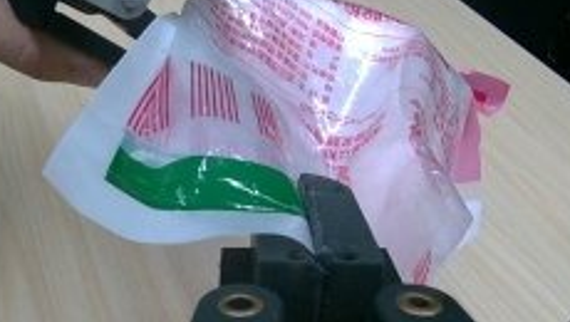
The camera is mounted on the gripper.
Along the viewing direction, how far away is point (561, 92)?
Around 54.3 cm.
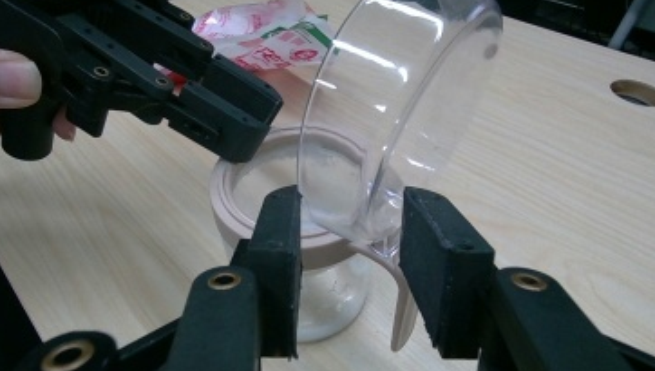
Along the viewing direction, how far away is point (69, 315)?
Around 22.2 cm.
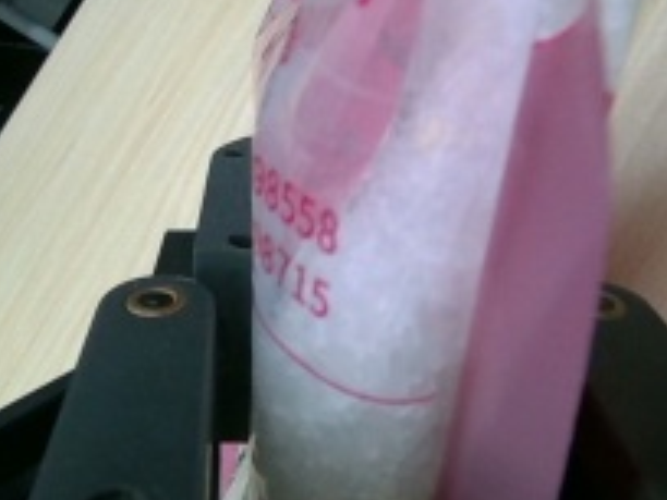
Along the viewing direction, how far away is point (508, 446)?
Around 6.3 cm.
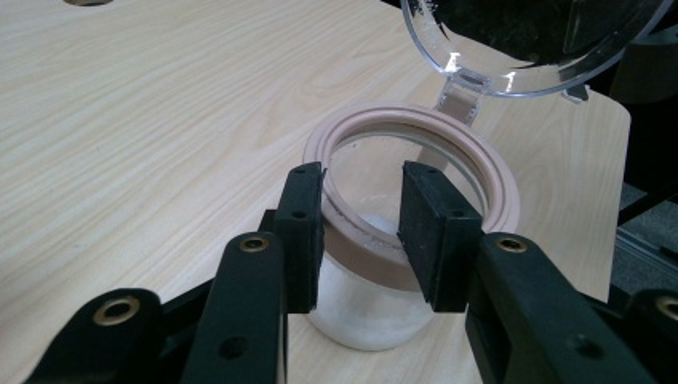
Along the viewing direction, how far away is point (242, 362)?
Around 4.7 cm.
